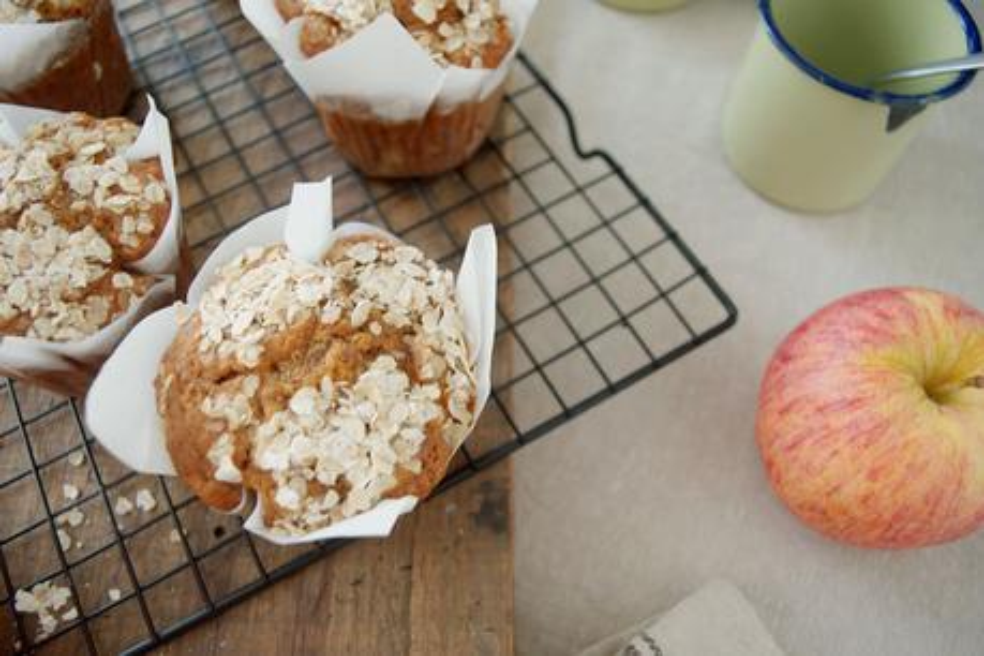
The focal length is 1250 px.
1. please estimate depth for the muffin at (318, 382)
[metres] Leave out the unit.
0.294
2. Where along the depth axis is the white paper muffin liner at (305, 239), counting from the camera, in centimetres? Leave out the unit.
31.3
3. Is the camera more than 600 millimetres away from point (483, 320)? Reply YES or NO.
NO
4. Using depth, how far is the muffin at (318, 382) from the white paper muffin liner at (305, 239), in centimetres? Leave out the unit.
4.0
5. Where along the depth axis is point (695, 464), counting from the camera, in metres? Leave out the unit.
0.373
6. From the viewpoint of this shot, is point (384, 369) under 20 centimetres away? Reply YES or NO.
NO
